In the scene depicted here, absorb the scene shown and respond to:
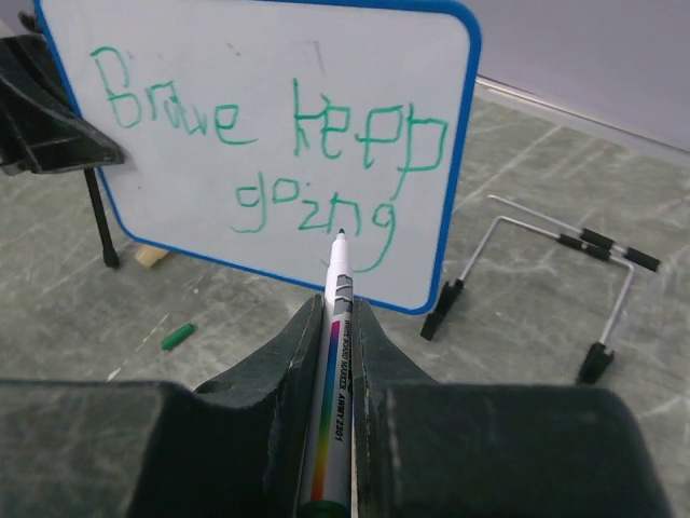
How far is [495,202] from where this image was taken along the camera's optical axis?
517 millimetres

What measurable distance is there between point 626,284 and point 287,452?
18.62 inches

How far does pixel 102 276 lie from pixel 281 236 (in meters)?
0.40

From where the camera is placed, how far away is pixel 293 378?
82mm

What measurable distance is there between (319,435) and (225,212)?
26.8 centimetres

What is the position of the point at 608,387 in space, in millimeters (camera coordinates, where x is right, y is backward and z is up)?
(243, -399, -125)

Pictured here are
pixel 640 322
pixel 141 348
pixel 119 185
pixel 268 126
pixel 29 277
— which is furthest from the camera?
pixel 29 277

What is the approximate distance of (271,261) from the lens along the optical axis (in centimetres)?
34.7

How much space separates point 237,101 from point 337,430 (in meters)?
0.24

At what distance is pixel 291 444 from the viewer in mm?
74

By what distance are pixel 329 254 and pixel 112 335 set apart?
38.0 cm

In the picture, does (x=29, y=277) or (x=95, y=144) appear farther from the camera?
(x=29, y=277)

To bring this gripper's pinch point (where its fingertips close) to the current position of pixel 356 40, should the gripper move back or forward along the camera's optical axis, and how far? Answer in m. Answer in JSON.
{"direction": "forward", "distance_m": 0.078}

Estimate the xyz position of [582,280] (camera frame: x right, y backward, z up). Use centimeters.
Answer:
(24.6, -45.1, -2.5)

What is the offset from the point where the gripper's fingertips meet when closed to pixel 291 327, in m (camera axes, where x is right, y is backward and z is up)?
(-0.011, 0.035, -0.001)

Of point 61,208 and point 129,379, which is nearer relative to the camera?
point 129,379

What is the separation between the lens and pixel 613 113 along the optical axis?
1.735 feet

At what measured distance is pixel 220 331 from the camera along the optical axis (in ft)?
1.68

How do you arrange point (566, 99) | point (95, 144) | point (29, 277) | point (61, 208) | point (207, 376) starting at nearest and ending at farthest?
point (95, 144) < point (207, 376) < point (566, 99) < point (29, 277) < point (61, 208)

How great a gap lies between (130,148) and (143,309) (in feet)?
0.93

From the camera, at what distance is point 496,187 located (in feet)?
1.73

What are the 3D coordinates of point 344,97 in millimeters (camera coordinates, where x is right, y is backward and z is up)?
(-5, -248, 93)

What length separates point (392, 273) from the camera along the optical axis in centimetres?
30.9

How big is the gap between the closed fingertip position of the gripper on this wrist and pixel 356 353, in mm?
51

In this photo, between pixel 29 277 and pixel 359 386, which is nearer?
pixel 359 386

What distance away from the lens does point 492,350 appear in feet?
1.43

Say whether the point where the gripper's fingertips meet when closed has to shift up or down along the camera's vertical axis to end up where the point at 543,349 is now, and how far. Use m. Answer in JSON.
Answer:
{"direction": "down", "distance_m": 0.075}
